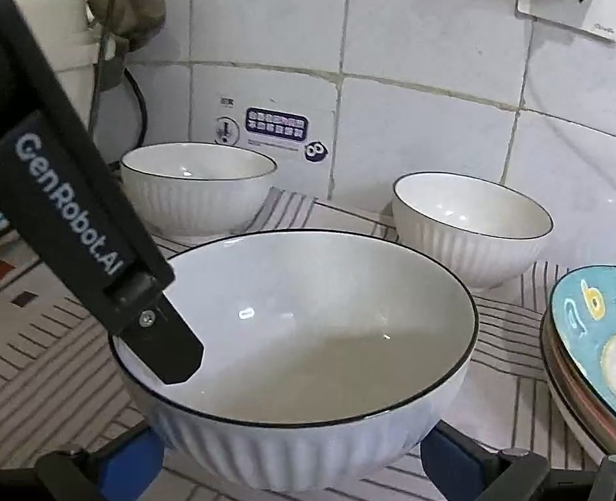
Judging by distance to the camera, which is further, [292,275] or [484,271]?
[484,271]

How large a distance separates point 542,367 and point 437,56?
0.258 meters

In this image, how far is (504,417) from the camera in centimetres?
23.2

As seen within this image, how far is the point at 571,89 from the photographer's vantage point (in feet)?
1.117

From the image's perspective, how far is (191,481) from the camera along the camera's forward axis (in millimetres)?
185

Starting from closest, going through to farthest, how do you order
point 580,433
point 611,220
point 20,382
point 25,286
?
point 580,433
point 20,382
point 25,286
point 611,220

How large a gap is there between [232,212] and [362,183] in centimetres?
14.8

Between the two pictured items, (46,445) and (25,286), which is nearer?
(46,445)

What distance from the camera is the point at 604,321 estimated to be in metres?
0.274

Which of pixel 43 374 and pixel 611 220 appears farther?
pixel 611 220

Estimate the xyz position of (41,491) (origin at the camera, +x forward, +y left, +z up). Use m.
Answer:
(0.071, 0.050, -0.043)

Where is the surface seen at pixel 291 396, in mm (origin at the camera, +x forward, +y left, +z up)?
(163, 6, -51)

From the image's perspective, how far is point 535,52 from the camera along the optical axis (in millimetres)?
340

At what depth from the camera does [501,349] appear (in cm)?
28.6

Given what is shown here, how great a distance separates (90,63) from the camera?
36.5 cm

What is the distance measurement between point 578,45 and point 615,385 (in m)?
0.266

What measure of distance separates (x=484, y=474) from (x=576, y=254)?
0.368 metres

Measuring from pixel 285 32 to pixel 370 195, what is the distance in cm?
17.1

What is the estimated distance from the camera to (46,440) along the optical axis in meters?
0.194

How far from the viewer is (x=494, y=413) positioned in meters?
0.235

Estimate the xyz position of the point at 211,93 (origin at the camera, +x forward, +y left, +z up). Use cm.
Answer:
(45.8, 9.4, 15.9)

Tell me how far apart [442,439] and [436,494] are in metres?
0.097

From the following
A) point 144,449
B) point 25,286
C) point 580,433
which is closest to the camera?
point 144,449
